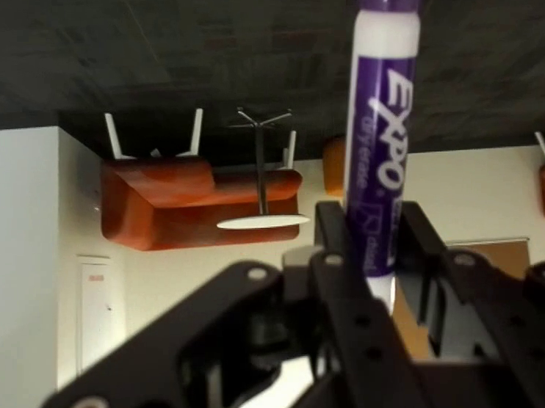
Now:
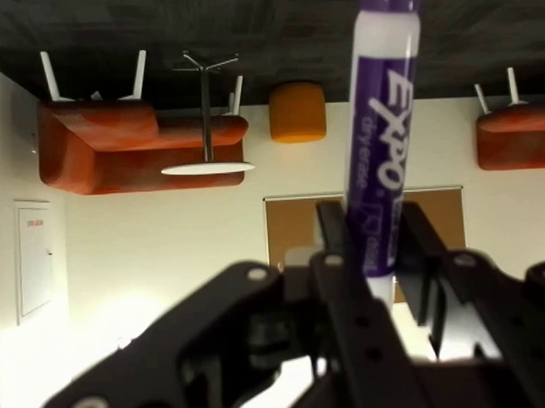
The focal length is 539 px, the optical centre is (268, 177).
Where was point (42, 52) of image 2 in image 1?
[106, 114]
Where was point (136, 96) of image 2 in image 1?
[193, 152]
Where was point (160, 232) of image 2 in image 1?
hidden
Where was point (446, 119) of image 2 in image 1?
[506, 170]
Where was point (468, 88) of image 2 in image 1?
[528, 136]
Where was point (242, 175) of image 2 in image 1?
[297, 229]
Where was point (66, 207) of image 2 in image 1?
[126, 263]
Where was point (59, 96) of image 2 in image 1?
[122, 154]
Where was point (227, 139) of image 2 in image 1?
[282, 193]
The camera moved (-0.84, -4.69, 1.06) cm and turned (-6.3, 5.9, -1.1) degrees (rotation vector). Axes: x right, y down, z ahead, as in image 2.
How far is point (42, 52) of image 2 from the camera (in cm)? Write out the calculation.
Same point in image 1: (106, 114)
Lens distortion: small
With the camera's turn undone = (106, 114) rotated by (6.3, -5.9, 1.1) degrees = (41, 45)
Shift in y = 45 − 52 = -7 px, too small to triangulate
Depth ≈ 323.9 cm
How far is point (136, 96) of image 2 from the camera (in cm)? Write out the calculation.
Same point in image 1: (193, 152)
Lens distortion: small
With the camera's turn undone = (193, 152) rotated by (6.3, -5.9, 1.1) degrees = (135, 89)
Shift in y = 89 − 96 = -7 px, too small to triangulate
Depth ≈ 363.4 cm
